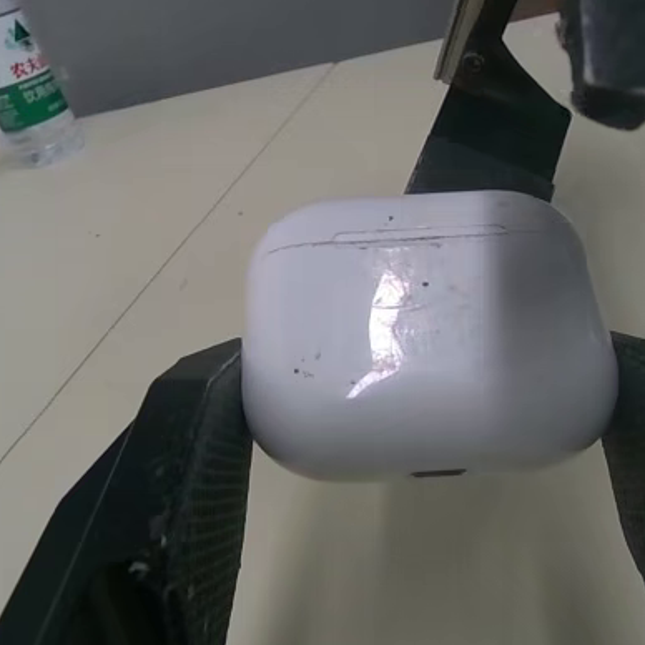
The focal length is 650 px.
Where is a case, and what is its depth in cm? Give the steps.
Position in the image: (434, 344)
Edges: (242, 346), (602, 323)
Apparent size = √((602 − 242)² + (346 − 323)²) = 361 px
Physical size ≈ 4.9 cm
Depth = focal length × physical size ÷ apparent size = 650 × 4.9 ÷ 361 = 8.8 cm
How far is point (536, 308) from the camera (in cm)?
8.5
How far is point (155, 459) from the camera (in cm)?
6.7
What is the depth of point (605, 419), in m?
0.084
